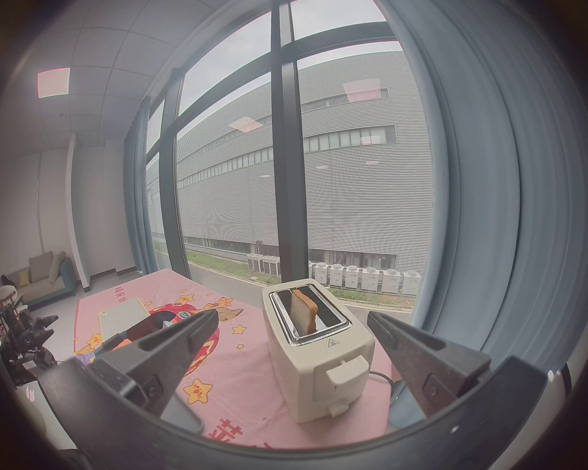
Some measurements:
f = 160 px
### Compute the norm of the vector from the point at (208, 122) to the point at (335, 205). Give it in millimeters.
~1203 millimeters

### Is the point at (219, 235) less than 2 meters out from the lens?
yes

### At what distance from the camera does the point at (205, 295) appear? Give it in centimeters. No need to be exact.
~57 centimeters

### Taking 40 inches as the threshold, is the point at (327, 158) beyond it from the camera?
no

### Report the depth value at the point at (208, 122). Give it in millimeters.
~1025 millimeters

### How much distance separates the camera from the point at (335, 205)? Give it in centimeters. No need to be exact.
~69 centimeters

